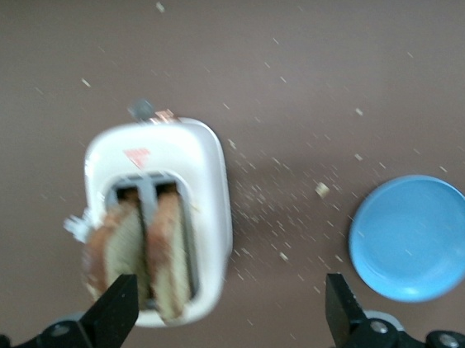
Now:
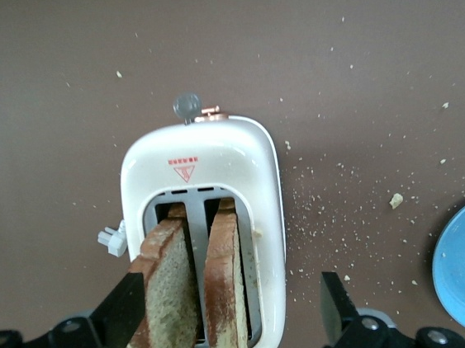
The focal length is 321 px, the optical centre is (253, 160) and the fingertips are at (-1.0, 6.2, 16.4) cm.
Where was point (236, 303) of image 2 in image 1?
[174, 257]
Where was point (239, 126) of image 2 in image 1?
[183, 125]
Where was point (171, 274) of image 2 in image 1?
[127, 240]
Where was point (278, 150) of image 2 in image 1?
[224, 148]
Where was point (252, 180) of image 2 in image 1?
[192, 167]
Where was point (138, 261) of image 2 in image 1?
[100, 229]
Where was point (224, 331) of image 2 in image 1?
[162, 273]
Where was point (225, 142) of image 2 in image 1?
[170, 137]
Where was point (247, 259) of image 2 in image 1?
[190, 231]
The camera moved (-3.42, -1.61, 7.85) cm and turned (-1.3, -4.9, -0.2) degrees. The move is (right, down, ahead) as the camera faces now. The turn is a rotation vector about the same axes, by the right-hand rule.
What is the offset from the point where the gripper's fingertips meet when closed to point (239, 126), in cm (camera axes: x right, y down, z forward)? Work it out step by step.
In image 1: (183, 125)
Lens distortion: small
With the camera's turn undone = (183, 125) rotated by (1.3, 4.9, 0.2) degrees = (211, 118)
Disparity in x = 211 - 239 = -28 px
Pixels from centre = 211 - 253 = -42 px
Depth = (focal length * move right - pixels from centre * move ahead) / disparity = (321 * (-3.42) - (-42) * 7.85) / (-28) = (-1097.82 - (-329.7)) / (-28) = -768.12 / (-28) = 27.4 cm
Right of the camera = (x - centre x) * depth / focal length = (239 - 253) * 27.4 / 321 = -1.2 cm
Down from the camera = (y - centre y) * depth / focal length = (126 - 160) * 27.4 / 321 = -2.9 cm
From the fingertips = (right, down, depth) - fingertips = (-1.2, -2.9, 27.4) - (-1.0, 6.2, 16.4) = (-0.2, -9.1, 11.0) cm
Between the fingers? no
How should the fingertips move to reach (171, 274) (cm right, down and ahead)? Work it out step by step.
In image 1: (127, 240)
Lens distortion: small
With the camera's turn undone = (127, 240) rotated by (1.3, 4.9, 0.2) degrees = (158, 230)
Disparity in y = 230 - 274 = -44 px
Pixels from centre = 230 - 160 = 70 px
Depth = (focal length * move down - pixels from centre * move ahead) / disparity = (321 * (-1.61) - 70 * 7.85) / (-44) = (-516.81 - 549.5) / (-44) = -1066.31 / (-44) = 24.2 cm
Right of the camera = (x - centre x) * depth / focal length = (171 - 253) * 24.2 / 321 = -6.2 cm
Down from the camera = (y - centre y) * depth / focal length = (274 - 160) * 24.2 / 321 = 8.6 cm
From the fingertips = (right, down, depth) - fingertips = (-6.2, 8.6, 24.2) - (-1.0, 6.2, 16.4) = (-5.2, 2.4, 7.8) cm
Between the fingers? no
